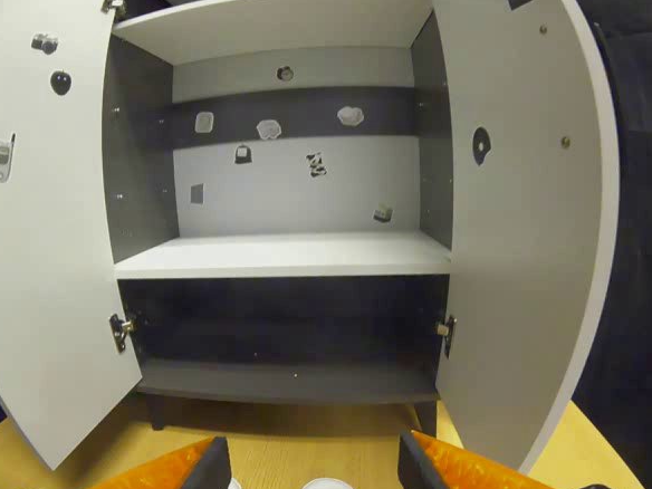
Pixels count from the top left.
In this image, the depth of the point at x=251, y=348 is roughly 58 centimeters.
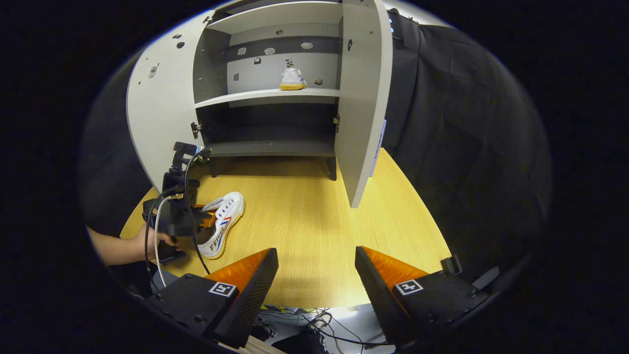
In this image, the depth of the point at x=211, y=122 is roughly 49 centimeters.
